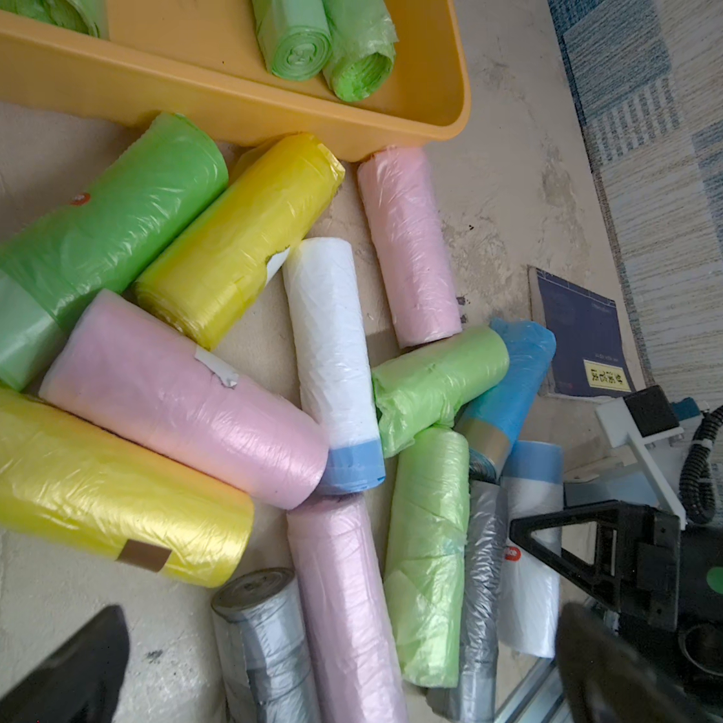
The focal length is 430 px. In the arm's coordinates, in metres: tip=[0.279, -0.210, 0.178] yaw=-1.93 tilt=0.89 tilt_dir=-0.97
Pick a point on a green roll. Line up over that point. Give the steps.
Green roll: at (10, 302)
Spot straight below the gripper: (189, 552)
Gap right in the image: about -0.075 m
Gap up in the image: about 0.091 m
Image right, in the arm's axes = (cos(yaw), sin(yaw)) = (cos(-1.93), sin(-1.93)) = (-0.352, -0.936)
Image up, in the arm's axes = (-sin(yaw), cos(yaw)) = (0.936, -0.352)
Move = gap right * image right + gap up * image up = -0.075 * (-0.352, -0.936) + 0.091 * (0.936, -0.352) = (0.112, 0.038) m
New position = tip + move = (0.279, -0.210) + (0.112, 0.038) = (0.391, -0.172) m
Distance to move = sqrt(0.112^2 + 0.038^2) = 0.118 m
Lined up already (within 0.02 m)? 0.118 >= 0.02, so no
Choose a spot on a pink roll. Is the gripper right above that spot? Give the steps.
Pink roll: at (130, 375)
Spot straight below the gripper: (189, 552)
Gap right in the image: about -0.031 m
Gap up in the image: about 0.068 m
Image right, in the arm's axes = (cos(yaw), sin(yaw)) = (cos(-1.93), sin(-1.93)) = (-0.352, -0.936)
Image up, in the arm's axes = (-sin(yaw), cos(yaw)) = (0.936, -0.352)
Move = gap right * image right + gap up * image up = -0.031 * (-0.352, -0.936) + 0.068 * (0.936, -0.352) = (0.075, 0.005) m
New position = tip + move = (0.279, -0.210) + (0.075, 0.005) = (0.354, -0.205) m
Distance to move = sqrt(0.075^2 + 0.005^2) = 0.075 m
Lined up (within 0.02 m)? 0.075 >= 0.02, so no
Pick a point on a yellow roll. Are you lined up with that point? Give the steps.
Yellow roll: at (10, 463)
Spot straight below the gripper: (189, 552)
Gap right in the image: about -0.067 m
Gap up in the image: about 0.034 m
Image right, in the arm's axes = (cos(yaw), sin(yaw)) = (cos(-1.93), sin(-1.93)) = (-0.352, -0.936)
Image up, in the arm's axes = (-sin(yaw), cos(yaw)) = (0.936, -0.352)
Move = gap right * image right + gap up * image up = -0.067 * (-0.352, -0.936) + 0.034 * (0.936, -0.352) = (0.055, 0.051) m
New position = tip + move = (0.279, -0.210) + (0.055, 0.051) = (0.334, -0.159) m
Distance to move = sqrt(0.055^2 + 0.051^2) = 0.075 m
Lined up (within 0.02 m)? 0.075 >= 0.02, so no
